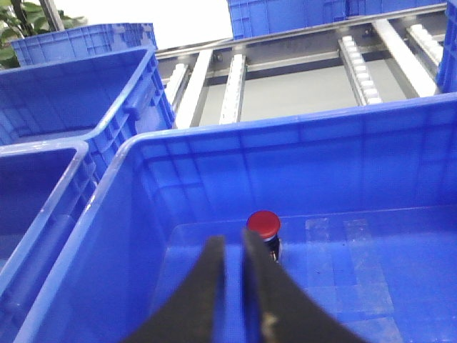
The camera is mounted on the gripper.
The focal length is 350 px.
Which one is the hand closer to, the blue crate at [358, 181] or the red button?

It would be the red button.

